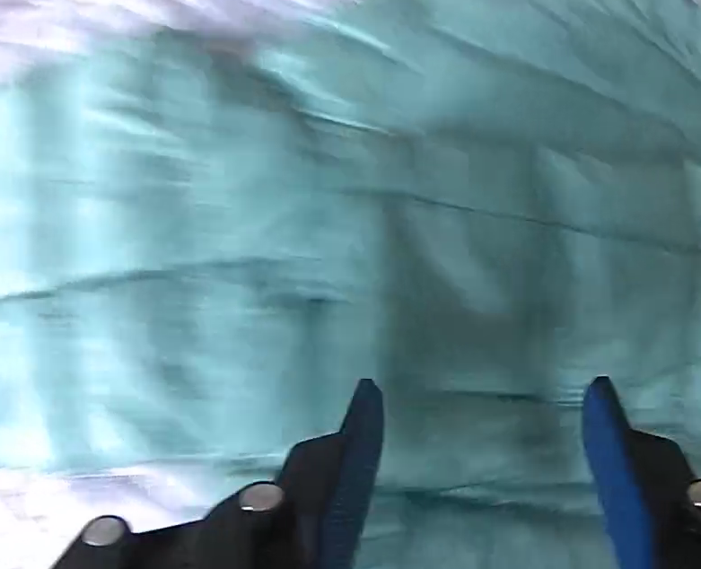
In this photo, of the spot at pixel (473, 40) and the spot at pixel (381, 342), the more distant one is the spot at pixel (473, 40).
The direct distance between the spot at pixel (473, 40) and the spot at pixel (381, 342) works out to 14.1 cm.
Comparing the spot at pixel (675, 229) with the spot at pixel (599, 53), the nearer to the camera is the spot at pixel (675, 229).
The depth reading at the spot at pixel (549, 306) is 18.2 cm.
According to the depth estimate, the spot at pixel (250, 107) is 20.3 cm from the camera.
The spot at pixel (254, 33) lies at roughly 21.5 cm from the camera.
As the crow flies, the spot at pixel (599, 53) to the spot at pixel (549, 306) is 13.2 cm.
